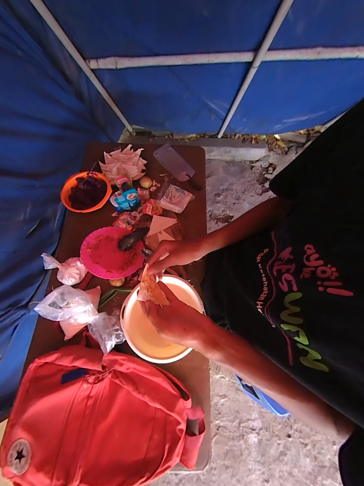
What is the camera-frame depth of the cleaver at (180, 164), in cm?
82.5
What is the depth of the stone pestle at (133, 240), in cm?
67.0
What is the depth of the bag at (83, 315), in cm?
52.3
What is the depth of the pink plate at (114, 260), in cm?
64.3
